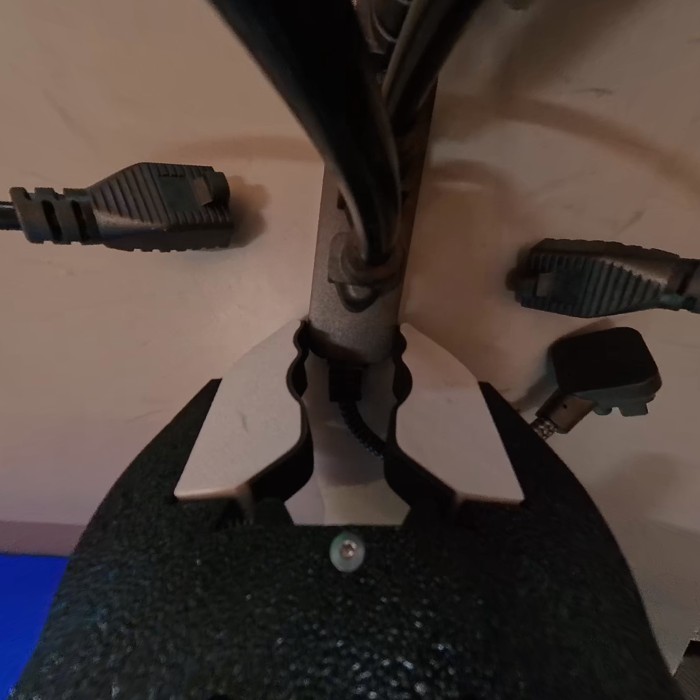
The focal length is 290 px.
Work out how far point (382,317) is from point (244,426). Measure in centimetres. approximately 7.0 centimetres
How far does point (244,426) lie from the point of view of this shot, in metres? approximately 0.076 metres
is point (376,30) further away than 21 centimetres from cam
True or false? false
